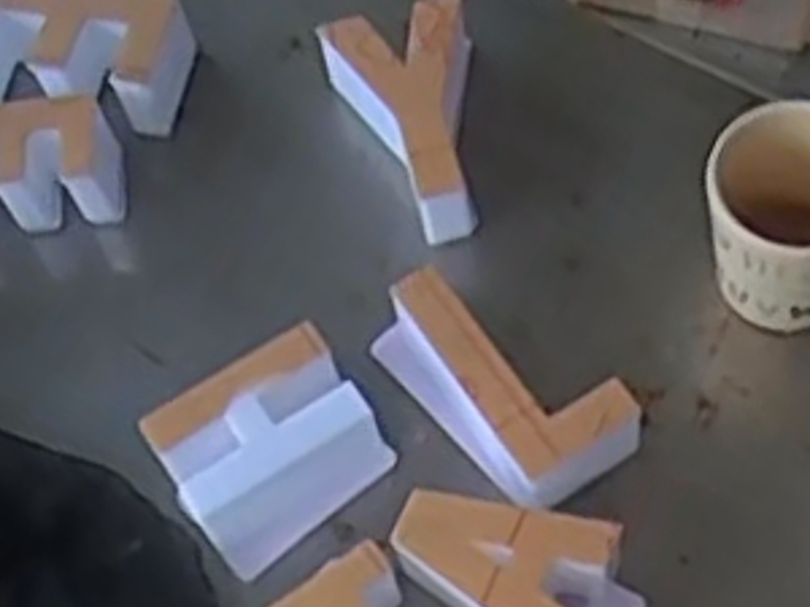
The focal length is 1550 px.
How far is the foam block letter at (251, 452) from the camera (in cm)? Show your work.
Endpoints: (183, 511), (358, 389)
True size ≈ 9.0 cm
Size in the image = √((358 − 183)² + (511 − 389)²) = 213 px
Distance from the camera = focal length × true size / size in the image = 1550 × 9.0 / 213 = 65.5 cm
